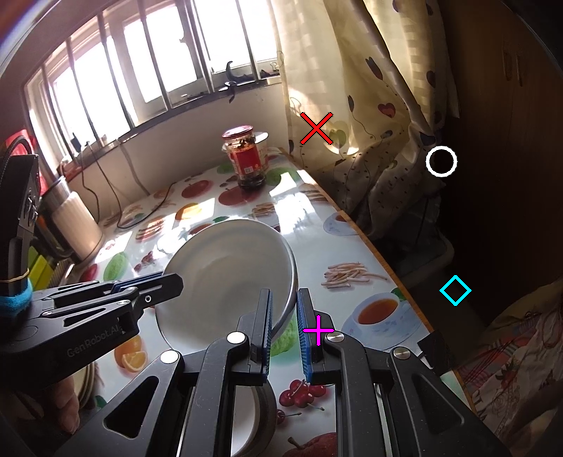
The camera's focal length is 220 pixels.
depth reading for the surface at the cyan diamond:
28.8 inches
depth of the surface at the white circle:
25.5 inches
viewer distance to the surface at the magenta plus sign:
3.3 inches
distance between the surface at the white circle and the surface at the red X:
22.4 inches
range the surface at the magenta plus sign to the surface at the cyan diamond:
40.7 inches
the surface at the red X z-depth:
19.8 inches
